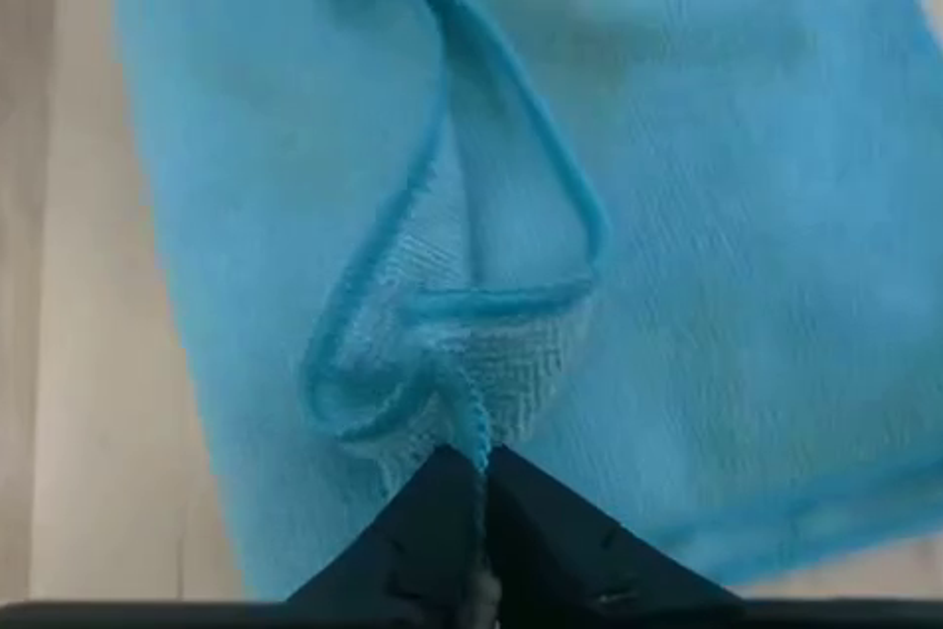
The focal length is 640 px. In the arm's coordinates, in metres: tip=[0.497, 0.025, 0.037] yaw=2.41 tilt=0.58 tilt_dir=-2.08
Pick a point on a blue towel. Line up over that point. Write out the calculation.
Blue towel: at (619, 236)
Where the gripper would land: (480, 476)
Error right in the picture ≈ 0.036 m
Error up in the picture ≈ 0.059 m
Picture right, in the arm's axes = (cos(yaw), sin(yaw)) = (cos(2.41), sin(2.41)) = (-0.744, 0.668)
Picture up, in the arm's axes = (-sin(yaw), cos(yaw)) = (-0.668, -0.744)
Move = error right * picture right + error up * picture up = 0.036 * (-0.744, 0.668) + 0.059 * (-0.668, -0.744) = (-0.066, -0.020) m
Goal = tip + move = (0.497, 0.025) + (-0.066, -0.020) = (0.431, 0.005) m
Distance to move = sqrt((-0.066)^2 + (-0.020)^2) = 0.069 m
Lined up to begin with (within 0.02 m)? 0.069 >= 0.02, so no
